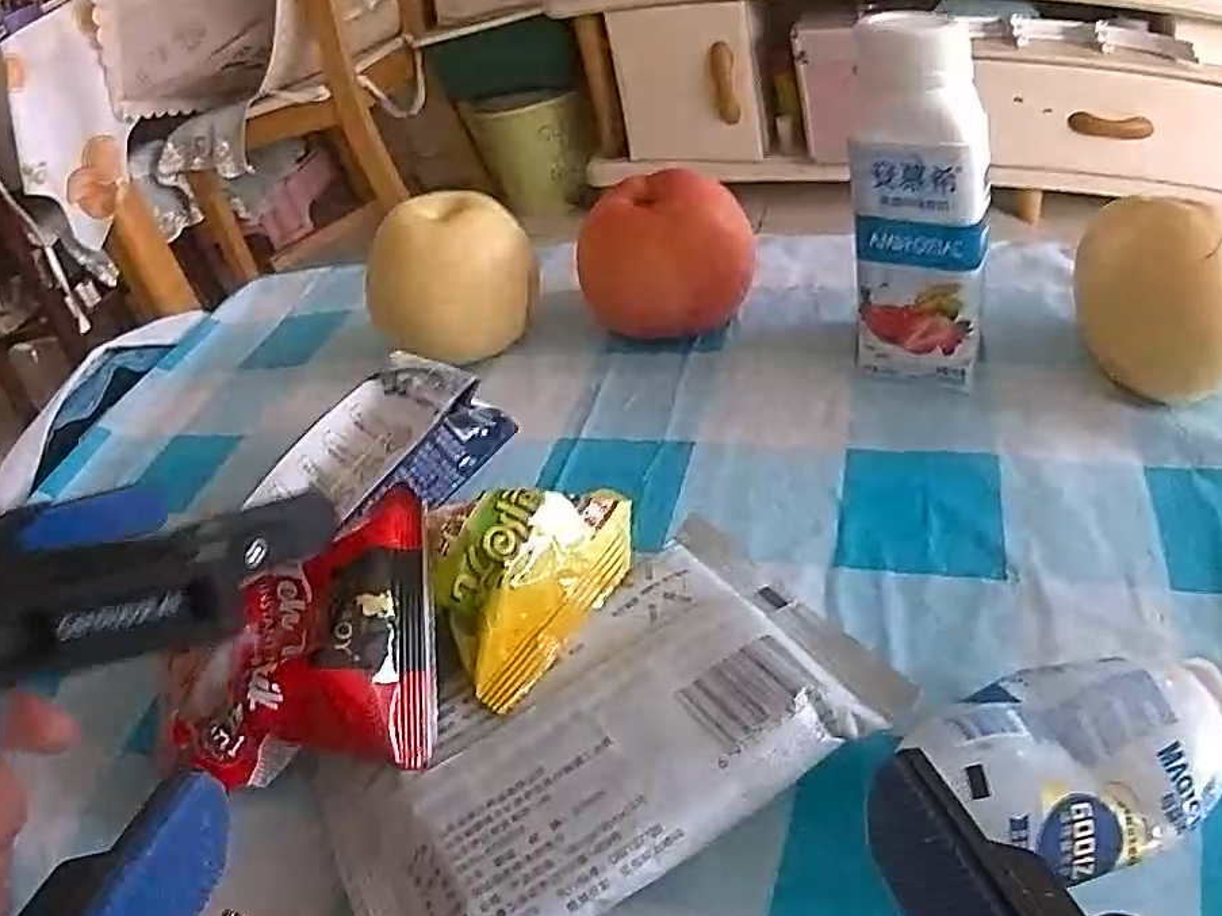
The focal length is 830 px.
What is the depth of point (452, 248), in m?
0.335
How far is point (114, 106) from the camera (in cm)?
114.9
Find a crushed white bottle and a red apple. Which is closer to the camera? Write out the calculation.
Crushed white bottle: pixel (1100, 765), depth: about 14.9 cm
Red apple: pixel (667, 257), depth: about 31.5 cm
Comparison: 14.9 < 31.5
Answer: crushed white bottle
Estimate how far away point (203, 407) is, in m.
0.427
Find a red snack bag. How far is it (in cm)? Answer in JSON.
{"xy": [329, 656], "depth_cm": 20.8}
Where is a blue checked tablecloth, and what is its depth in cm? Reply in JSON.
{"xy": [938, 521], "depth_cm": 24.4}
